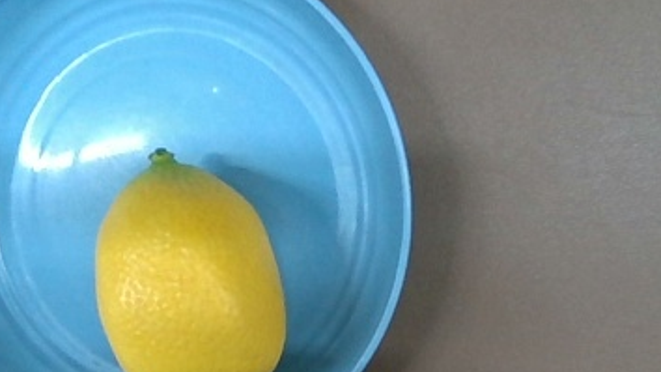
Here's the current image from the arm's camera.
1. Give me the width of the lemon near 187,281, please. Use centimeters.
7.6 cm
